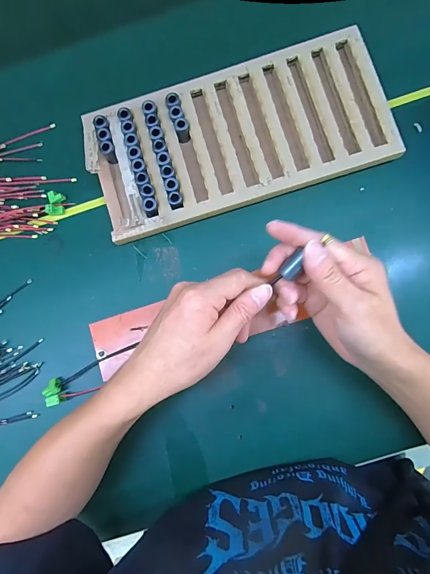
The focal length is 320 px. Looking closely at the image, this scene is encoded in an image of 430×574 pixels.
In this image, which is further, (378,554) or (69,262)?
(69,262)

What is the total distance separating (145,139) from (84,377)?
30.3 cm

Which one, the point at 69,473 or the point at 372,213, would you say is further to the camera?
the point at 372,213

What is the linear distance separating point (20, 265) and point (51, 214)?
77 millimetres

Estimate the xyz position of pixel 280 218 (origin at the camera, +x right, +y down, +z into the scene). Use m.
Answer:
(0.082, -0.086, 0.399)

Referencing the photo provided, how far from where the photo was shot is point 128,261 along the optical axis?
1.330ft

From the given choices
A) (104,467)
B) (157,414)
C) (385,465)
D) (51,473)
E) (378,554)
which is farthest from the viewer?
(385,465)

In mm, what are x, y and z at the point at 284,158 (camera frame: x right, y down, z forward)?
(84, -154, 385)

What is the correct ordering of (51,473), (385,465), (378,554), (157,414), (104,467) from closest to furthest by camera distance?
(378,554) → (51,473) → (104,467) → (157,414) → (385,465)

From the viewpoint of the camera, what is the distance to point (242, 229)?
40.1 cm

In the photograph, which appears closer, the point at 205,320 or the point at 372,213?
the point at 205,320

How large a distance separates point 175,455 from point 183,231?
10.66 inches

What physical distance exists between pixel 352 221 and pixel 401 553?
325 mm

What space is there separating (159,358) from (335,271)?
160mm

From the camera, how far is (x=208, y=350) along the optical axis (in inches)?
10.23

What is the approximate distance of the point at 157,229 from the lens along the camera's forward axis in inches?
15.11

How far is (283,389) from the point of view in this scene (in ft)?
1.258

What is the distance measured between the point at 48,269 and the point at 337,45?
1.525ft

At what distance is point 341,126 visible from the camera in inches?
15.80

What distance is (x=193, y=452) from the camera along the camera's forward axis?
0.377 meters

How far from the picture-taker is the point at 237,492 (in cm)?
32.9

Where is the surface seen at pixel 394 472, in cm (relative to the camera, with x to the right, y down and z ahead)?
(23.3, 24.0, 41.4)

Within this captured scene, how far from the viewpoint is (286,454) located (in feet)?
1.222
